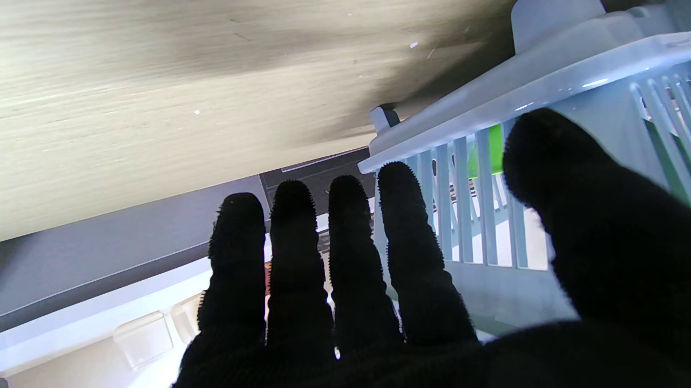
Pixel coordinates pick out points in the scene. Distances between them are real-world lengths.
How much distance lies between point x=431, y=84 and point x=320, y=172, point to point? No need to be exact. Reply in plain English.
roughly 31 cm
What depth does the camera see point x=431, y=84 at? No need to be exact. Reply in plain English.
Close to 30 cm.
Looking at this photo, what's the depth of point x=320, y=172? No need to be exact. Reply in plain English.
It's roughly 57 cm from the lens.
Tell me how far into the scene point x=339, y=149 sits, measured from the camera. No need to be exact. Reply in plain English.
Its depth is about 52 cm.
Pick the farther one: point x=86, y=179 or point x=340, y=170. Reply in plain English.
That would be point x=340, y=170.
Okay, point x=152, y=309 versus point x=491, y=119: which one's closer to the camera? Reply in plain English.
Point x=491, y=119 sits closer.
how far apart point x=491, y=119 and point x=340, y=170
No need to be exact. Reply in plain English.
That's roughly 42 cm.
